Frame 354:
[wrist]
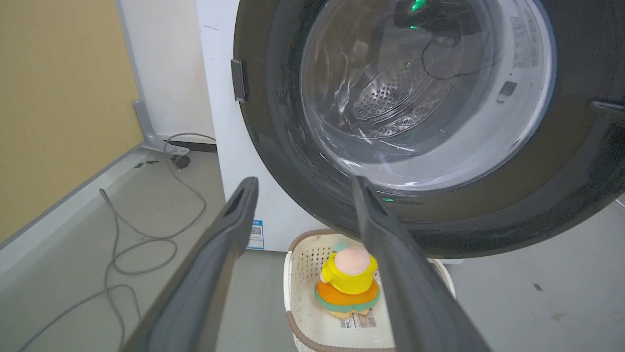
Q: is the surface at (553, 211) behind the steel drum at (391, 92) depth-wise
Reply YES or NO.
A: NO
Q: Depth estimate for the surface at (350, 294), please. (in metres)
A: ~0.516 metres
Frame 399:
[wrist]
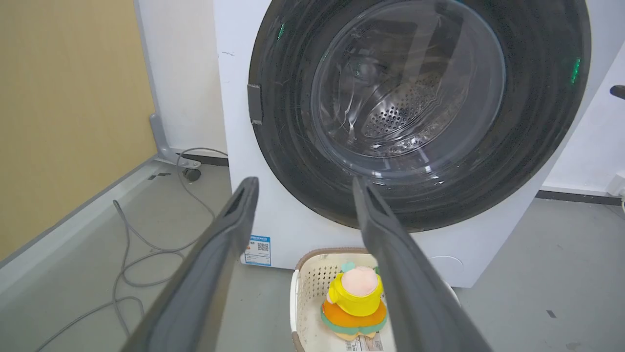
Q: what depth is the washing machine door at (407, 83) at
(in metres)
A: ~0.426 metres
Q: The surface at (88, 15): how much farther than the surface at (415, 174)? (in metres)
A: ~0.174 metres
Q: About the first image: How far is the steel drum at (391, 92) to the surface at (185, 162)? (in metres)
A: ~0.895 metres
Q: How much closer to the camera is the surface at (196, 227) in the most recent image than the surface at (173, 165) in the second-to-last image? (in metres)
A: 0.218 metres
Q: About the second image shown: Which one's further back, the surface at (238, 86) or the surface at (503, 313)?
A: The surface at (503, 313)
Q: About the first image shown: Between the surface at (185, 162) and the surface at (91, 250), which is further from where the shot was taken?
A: The surface at (185, 162)
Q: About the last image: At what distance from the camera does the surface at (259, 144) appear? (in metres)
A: ~0.421 metres
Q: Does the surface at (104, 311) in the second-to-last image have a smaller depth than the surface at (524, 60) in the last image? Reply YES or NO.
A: NO
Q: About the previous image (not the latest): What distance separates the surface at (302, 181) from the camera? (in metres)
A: ~0.442 metres
